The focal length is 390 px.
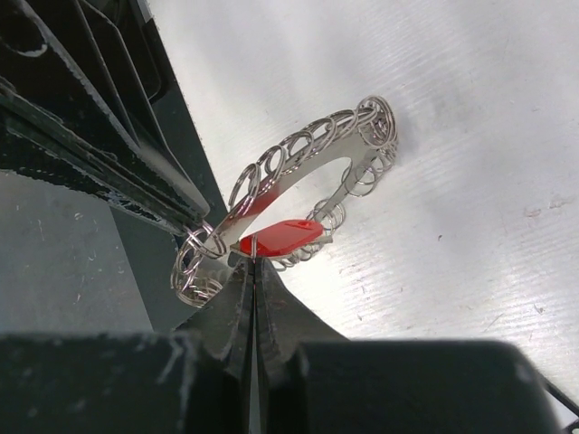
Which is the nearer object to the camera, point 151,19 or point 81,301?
point 151,19

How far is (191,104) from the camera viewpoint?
322 mm

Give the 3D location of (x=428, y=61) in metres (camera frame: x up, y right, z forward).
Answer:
(0.095, 0.084, 0.246)

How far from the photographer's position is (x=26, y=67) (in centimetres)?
8.4

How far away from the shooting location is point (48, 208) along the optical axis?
0.419 metres

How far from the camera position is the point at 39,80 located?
87mm

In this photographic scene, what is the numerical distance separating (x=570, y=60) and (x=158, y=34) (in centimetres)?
29.4

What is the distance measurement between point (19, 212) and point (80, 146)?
437 mm

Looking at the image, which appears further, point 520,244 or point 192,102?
point 192,102

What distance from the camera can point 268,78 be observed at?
0.290 meters

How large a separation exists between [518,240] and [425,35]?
0.134 m

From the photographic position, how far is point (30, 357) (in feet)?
0.098

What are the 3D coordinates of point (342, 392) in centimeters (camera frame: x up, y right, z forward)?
(-1.4, 0.4, 3.0)

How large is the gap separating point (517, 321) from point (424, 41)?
0.581 feet

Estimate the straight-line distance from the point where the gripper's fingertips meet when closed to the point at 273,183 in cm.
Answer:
3.3

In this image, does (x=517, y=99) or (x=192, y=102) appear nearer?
(x=517, y=99)

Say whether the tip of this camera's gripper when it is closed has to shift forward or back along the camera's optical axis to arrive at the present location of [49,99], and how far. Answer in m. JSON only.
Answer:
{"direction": "back", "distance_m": 0.058}

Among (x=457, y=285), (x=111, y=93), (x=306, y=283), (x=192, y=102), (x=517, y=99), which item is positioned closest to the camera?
(x=111, y=93)

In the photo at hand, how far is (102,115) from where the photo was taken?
0.330ft

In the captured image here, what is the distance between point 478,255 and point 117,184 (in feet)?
0.700

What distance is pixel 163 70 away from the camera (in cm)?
33.1

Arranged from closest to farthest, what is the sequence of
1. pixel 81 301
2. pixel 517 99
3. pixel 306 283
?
1. pixel 517 99
2. pixel 306 283
3. pixel 81 301

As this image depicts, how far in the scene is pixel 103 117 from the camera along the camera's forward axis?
0.332 ft

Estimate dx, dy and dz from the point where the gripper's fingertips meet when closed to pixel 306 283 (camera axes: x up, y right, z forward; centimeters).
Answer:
(-3.1, 2.5, 14.5)

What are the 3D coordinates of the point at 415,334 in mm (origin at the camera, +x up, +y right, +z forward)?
(-78, 83, 265)

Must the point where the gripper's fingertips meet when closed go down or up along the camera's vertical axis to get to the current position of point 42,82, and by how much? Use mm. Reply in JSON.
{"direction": "up", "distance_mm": 51}

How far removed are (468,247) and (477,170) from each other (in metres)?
0.047
